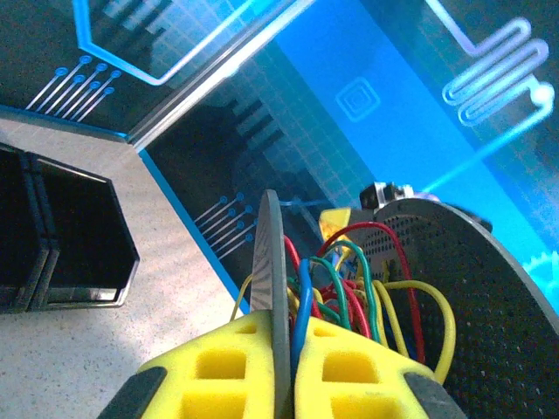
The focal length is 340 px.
### Of pixel (224,103) and pixel (317,351), which sits deeper in the scene?
A. pixel (224,103)
B. pixel (317,351)
A.

### Which is closer: pixel (31,80), pixel (162,120)?
A. pixel (162,120)
B. pixel (31,80)
B.

### Okay, pixel (292,23) versus pixel (297,353): which one's closer to the camera?
A. pixel (292,23)
B. pixel (297,353)
B.

### Between pixel (31,80) and pixel (317,351), how far is it?
A. 16.8 cm
B. 129.8 cm
C. 33.2 cm
D. 65.6 cm
D.

### What is the depth value of pixel (390,114)?
A. 104.8 cm
B. 50.5 cm
C. 72.7 cm
C.

### If you stretched a string from pixel (297,353) straight to pixel (162,120), how long would it be?
A. 275.4 cm
B. 83.5 cm
C. 124.3 cm
D. 185.0 cm
B.

